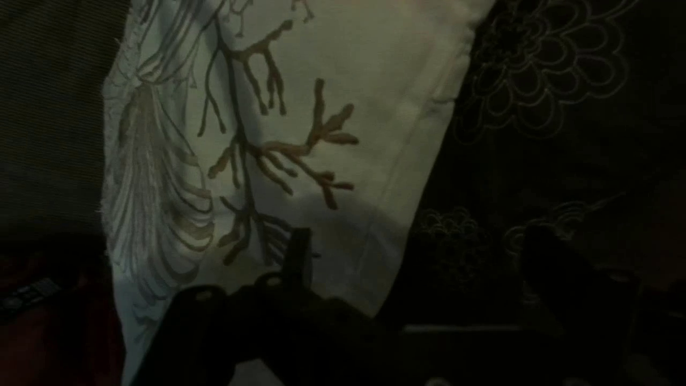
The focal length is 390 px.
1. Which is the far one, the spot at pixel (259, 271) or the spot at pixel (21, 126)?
Of the pair the spot at pixel (259, 271) and the spot at pixel (21, 126), the one farther out is the spot at pixel (21, 126).
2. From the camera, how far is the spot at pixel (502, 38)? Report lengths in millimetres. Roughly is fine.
The distance between the lens and the spot at pixel (502, 38) is 183 mm.
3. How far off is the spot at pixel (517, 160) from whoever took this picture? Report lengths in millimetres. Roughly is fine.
In camera coordinates, the spot at pixel (517, 160) has a depth of 182 mm.
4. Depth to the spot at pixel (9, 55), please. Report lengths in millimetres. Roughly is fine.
The spot at pixel (9, 55) appears at a camera distance of 571 mm.
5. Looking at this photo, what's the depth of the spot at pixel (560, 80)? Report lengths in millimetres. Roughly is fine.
From where the picture was taken, the spot at pixel (560, 80) is about 169 mm away.
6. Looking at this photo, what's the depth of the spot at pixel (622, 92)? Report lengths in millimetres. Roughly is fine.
From the lens, the spot at pixel (622, 92) is about 159 mm away.
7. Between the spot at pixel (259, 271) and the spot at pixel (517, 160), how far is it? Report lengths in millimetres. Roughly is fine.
The straight-line distance between the spot at pixel (517, 160) and the spot at pixel (259, 271) is 133 mm.
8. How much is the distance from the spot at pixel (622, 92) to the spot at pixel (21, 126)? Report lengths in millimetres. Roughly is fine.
The vector from the spot at pixel (622, 92) to the spot at pixel (21, 126) has a length of 778 mm.
